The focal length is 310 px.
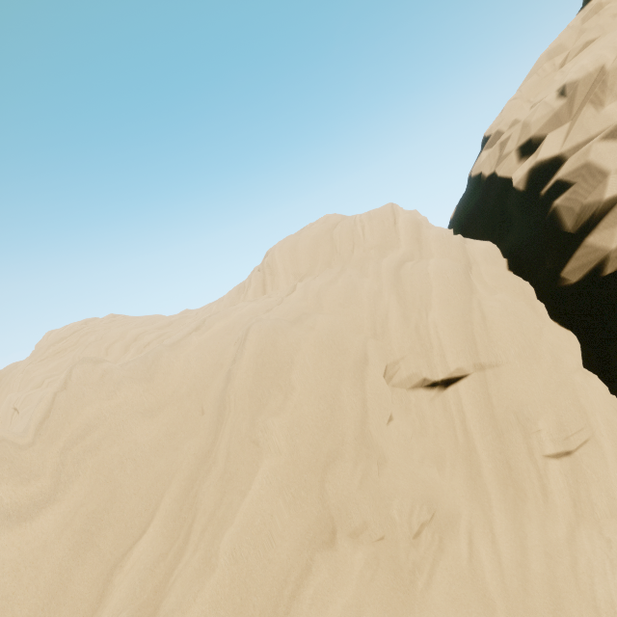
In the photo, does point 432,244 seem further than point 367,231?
No

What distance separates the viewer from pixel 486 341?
9.27 meters

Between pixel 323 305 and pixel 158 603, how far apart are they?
8230mm

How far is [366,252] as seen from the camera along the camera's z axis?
12.8 metres

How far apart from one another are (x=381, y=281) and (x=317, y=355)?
4189 millimetres

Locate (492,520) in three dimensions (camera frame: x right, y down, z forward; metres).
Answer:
(4.53, 5.22, 7.62)

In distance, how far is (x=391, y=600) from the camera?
18.7 ft

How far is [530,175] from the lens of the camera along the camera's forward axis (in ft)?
38.8

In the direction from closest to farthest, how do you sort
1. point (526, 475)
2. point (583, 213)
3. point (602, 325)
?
point (526, 475) → point (583, 213) → point (602, 325)

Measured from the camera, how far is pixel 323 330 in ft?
29.9

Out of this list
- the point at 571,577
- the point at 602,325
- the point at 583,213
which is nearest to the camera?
the point at 571,577

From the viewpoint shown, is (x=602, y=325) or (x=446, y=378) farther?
(x=602, y=325)

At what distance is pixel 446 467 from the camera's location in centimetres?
852

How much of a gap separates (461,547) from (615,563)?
336 centimetres

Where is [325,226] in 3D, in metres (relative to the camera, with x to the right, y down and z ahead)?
(0.83, -4.07, 15.22)

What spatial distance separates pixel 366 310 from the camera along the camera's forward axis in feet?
34.3

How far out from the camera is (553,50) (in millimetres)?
15531

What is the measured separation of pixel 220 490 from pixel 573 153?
1451cm

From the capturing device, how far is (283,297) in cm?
1170

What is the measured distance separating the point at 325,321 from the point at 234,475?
16.0 feet

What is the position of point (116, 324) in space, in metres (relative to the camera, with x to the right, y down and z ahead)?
(-11.54, 0.95, 18.52)

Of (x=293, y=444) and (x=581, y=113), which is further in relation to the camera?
(x=581, y=113)

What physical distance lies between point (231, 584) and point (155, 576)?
55.5 inches
